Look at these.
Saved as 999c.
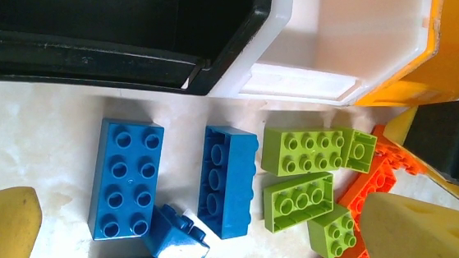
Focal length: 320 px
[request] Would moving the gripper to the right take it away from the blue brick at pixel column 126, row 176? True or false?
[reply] true
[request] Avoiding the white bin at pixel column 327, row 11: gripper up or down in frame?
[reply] down
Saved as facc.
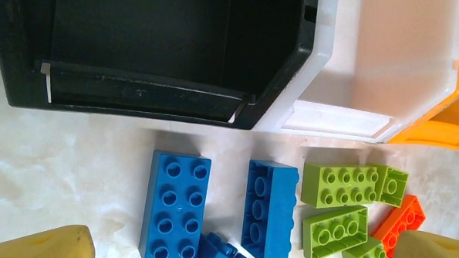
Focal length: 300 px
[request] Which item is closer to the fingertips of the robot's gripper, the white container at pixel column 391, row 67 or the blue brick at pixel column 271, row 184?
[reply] the blue brick
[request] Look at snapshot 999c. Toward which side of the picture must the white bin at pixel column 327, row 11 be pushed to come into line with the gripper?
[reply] left
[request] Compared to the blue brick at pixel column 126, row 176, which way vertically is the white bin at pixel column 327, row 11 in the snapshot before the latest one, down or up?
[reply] up
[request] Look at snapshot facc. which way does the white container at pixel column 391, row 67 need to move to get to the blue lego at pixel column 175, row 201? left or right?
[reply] left
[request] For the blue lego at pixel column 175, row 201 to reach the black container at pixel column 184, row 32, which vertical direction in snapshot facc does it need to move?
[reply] up
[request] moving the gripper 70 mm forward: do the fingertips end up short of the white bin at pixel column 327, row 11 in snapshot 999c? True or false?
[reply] true
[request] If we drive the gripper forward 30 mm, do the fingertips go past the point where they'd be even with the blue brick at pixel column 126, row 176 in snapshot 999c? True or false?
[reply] false
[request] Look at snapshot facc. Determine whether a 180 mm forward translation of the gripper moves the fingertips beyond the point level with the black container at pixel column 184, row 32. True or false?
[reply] true
